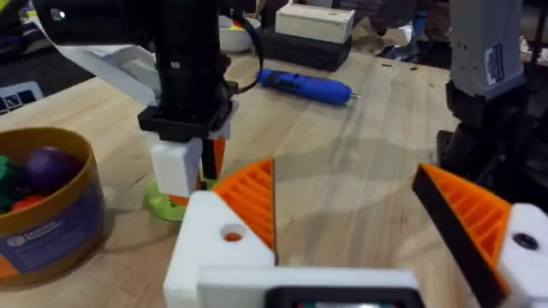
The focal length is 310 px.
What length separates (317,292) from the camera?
0.100 metres

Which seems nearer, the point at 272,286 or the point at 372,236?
the point at 272,286

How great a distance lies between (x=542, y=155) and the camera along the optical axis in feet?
1.188

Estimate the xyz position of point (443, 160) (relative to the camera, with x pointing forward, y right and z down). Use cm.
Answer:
(46.6, 25.7, 0.5)

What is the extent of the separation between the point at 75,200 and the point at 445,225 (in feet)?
0.942

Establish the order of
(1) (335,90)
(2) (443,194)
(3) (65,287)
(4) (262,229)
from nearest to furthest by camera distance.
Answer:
(4) (262,229)
(2) (443,194)
(3) (65,287)
(1) (335,90)

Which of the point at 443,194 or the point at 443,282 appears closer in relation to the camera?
the point at 443,194

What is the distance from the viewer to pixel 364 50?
102.9 centimetres

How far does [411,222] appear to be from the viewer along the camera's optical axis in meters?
0.386

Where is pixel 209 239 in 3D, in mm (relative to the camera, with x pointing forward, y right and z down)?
(129, -26, 34)

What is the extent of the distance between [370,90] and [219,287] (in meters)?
0.676

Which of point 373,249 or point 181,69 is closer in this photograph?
point 181,69

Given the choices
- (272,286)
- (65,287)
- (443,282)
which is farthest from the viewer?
(443,282)

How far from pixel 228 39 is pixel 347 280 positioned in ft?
2.647

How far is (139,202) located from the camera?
0.387 meters

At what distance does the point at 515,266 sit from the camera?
140mm

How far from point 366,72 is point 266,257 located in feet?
2.497

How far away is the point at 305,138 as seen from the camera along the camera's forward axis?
0.527m

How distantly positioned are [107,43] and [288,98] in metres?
0.443

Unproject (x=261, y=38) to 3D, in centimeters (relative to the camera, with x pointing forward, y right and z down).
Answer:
(82.2, -2.6, -31.4)

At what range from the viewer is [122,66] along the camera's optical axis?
289 mm

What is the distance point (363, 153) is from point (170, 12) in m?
0.363

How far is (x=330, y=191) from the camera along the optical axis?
42.3cm
